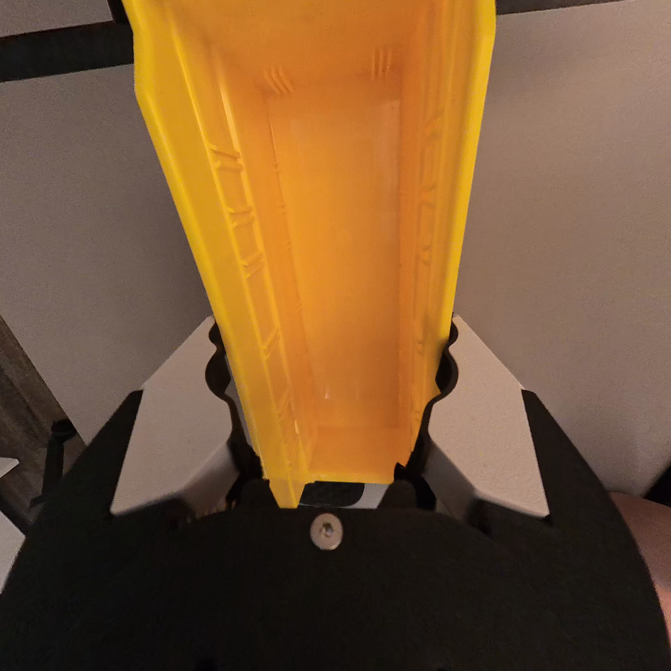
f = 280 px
quick check: the yellow bin near 326,217 or the spot at 148,231 closer to cam?
a) the yellow bin near 326,217
b) the spot at 148,231
a) the yellow bin near 326,217

Which of the two, the spot at 7,331 or the spot at 99,164, is further from the camera?
a) the spot at 7,331
b) the spot at 99,164
a) the spot at 7,331

how far is it the spot at 148,231 to the spot at 440,320
a) 0.073 meters
b) 0.150 meters
c) 0.309 meters
d) 0.035 meters
c) 0.309 meters

Tell me how far into the scene the spot at 238,290 sits, measured from the camera.
a) 0.065 meters
b) 0.134 meters
b) 0.134 meters

Who's closer to the camera, the spot at 15,109 or the spot at 435,50?
a) the spot at 15,109
b) the spot at 435,50
b) the spot at 435,50

